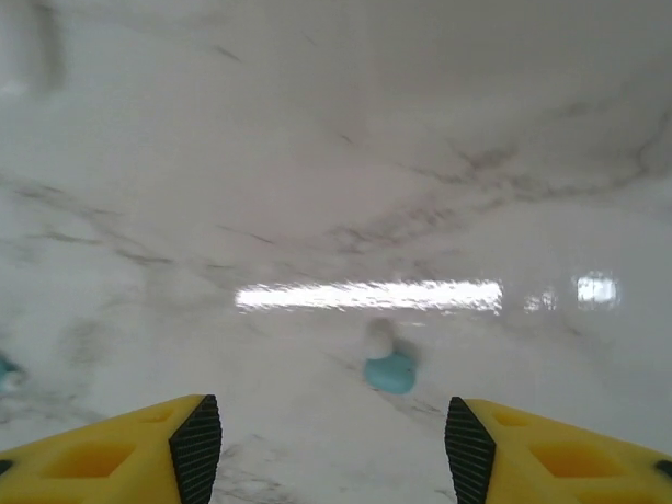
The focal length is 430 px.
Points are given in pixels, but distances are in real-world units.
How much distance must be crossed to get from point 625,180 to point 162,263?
18.3 cm

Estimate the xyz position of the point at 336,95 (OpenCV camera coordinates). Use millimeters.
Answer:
(0, -53, 144)

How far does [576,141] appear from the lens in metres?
0.13

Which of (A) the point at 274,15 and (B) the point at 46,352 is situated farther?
(B) the point at 46,352

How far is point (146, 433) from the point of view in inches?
2.81

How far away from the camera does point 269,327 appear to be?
0.19 meters

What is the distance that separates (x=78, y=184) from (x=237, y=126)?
0.292 feet

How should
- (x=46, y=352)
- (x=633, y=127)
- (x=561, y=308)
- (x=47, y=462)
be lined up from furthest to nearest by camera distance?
(x=46, y=352) > (x=561, y=308) > (x=633, y=127) > (x=47, y=462)

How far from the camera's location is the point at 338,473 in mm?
220

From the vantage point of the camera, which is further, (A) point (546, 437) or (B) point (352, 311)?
(B) point (352, 311)

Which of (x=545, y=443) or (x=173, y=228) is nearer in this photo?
(x=545, y=443)

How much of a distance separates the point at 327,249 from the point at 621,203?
0.329ft

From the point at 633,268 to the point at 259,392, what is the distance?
0.547 ft

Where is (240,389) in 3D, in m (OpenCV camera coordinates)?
(-0.048, 0.069, 0.216)

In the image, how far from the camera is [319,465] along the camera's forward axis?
221mm

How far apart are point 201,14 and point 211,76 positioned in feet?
0.07

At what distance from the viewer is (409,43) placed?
132 millimetres

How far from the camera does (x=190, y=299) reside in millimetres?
201

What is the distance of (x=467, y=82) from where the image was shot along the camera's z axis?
0.13m

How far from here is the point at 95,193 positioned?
19.2 centimetres

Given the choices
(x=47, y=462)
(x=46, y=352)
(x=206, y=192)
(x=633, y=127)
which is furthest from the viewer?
(x=46, y=352)

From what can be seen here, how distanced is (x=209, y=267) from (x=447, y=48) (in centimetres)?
12.9

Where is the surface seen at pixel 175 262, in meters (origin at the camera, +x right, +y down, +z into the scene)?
(-0.073, 0.005, 0.195)
